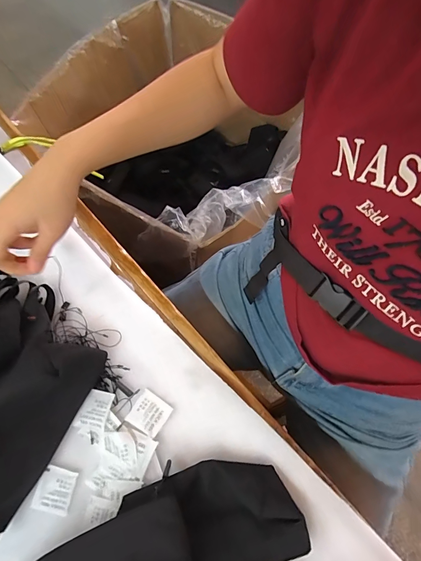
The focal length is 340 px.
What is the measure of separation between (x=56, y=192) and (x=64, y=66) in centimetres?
66.0

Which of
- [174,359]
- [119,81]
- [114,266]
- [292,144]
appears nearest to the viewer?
[174,359]

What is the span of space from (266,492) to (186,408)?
0.383ft

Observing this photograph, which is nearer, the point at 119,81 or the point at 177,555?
the point at 177,555

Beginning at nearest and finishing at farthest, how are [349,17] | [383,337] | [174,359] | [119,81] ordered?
[349,17] < [383,337] < [174,359] < [119,81]

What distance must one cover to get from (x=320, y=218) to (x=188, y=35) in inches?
40.40

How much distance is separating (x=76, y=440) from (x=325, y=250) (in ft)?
1.099

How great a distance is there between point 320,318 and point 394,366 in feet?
0.281

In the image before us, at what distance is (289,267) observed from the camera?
0.370 m

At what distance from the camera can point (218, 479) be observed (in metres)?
0.343

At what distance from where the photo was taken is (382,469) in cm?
42.1

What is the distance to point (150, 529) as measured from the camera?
292mm

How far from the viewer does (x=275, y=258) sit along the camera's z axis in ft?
1.294

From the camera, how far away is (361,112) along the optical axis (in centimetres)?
22.7

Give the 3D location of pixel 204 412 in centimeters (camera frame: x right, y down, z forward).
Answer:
(-0.6, 15.0, 38.3)

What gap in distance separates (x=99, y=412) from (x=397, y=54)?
410 millimetres

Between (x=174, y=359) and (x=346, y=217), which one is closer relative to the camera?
(x=346, y=217)

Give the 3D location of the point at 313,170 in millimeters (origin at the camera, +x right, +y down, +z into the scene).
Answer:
(91, -97, 297)

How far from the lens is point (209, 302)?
51.2 cm

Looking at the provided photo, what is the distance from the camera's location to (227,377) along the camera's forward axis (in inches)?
15.97

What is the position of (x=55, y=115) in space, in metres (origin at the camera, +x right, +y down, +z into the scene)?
(-0.389, -0.414, 0.844)

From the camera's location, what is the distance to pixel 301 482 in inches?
14.21

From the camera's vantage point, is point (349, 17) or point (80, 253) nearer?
point (349, 17)
